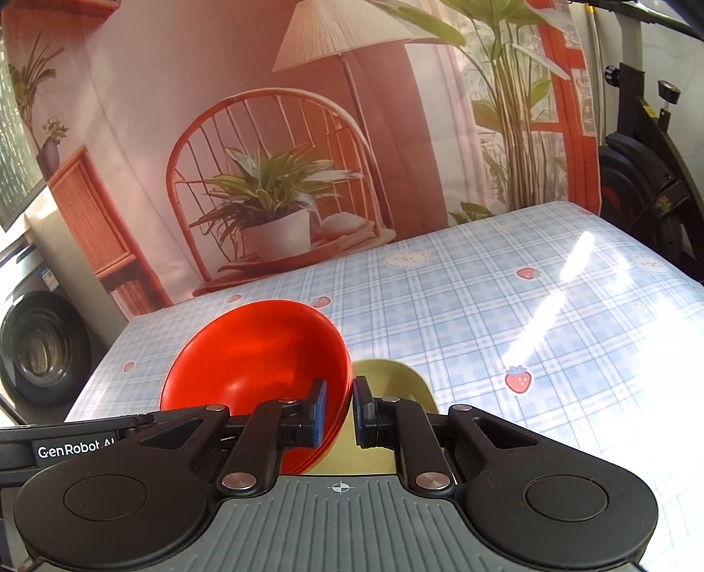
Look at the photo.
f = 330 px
> Range to the point at (147, 331)? No need to be exact.
about 23in
> what is distance of the point at (479, 269) to the camera
No need to be exact.
about 15in
> How much more distant than the point at (356, 198) is the point at (70, 301)? No need to be exact.
about 22in
> Is the separation between the point at (276, 342) and the camera under 5in?
no
> Say the depth of the point at (142, 273). No need to be exact.
about 27in
> Distance between the point at (276, 342) and the point at (147, 331) please
No need to be exact.
about 20in
> the depth at the point at (575, 87)? No need to be exact.
about 16in
> Next, the distance between the point at (142, 273) and the point at (575, 87). No need to be exact.
about 41in
